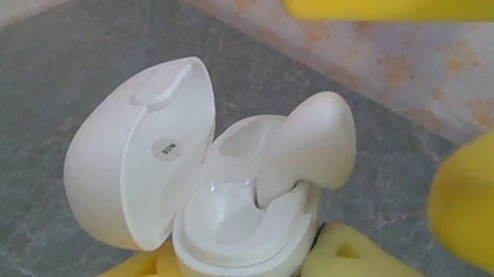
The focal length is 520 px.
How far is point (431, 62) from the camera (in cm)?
75.4
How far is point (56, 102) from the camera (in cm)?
63.5
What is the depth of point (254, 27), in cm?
90.3
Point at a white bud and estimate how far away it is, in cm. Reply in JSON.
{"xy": [312, 137], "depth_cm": 8.1}
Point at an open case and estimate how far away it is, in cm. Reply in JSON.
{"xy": [231, 247], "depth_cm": 7.3}
